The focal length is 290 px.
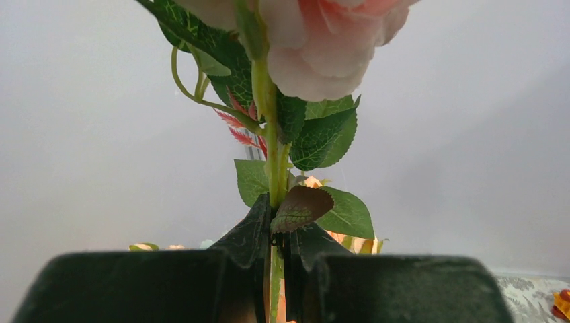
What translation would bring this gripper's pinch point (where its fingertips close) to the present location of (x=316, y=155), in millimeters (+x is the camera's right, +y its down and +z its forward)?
(15, -22, -30)

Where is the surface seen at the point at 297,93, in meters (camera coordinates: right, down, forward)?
(0.003, -0.020, 0.080)

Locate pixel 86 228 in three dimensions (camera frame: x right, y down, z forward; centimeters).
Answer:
(-23.3, 7.4, 33.4)

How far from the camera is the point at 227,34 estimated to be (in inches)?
3.25

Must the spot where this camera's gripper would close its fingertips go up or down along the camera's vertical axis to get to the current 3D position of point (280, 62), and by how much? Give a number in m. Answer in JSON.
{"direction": "up", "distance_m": 0.046}

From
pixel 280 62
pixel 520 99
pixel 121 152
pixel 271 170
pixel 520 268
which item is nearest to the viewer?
pixel 280 62

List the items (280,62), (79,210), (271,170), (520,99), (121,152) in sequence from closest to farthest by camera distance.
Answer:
1. (280,62)
2. (271,170)
3. (79,210)
4. (121,152)
5. (520,99)

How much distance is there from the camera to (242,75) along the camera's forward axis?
0.092m

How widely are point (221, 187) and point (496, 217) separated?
0.647 metres

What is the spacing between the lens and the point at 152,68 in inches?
17.11

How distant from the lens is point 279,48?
7.4 centimetres

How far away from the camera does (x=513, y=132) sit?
1.938 ft

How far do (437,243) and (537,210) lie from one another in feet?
0.741

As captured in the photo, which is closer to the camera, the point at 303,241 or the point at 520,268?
the point at 303,241

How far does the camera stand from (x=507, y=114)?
22.83 inches

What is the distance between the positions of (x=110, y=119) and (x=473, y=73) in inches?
25.13

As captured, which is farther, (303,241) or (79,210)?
(79,210)

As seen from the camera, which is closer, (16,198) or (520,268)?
(16,198)

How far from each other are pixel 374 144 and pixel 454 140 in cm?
16.9

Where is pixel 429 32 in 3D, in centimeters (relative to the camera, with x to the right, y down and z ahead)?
(27.7, -25.5, 55.2)

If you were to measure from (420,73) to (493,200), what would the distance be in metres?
0.348

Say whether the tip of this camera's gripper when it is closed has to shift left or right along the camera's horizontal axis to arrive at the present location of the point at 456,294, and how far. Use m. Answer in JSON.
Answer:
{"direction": "right", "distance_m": 0.020}

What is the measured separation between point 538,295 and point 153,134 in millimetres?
895

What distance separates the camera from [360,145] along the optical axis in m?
0.686

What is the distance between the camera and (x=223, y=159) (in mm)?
633

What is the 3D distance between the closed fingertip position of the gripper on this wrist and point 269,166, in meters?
0.041

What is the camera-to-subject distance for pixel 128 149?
0.394m
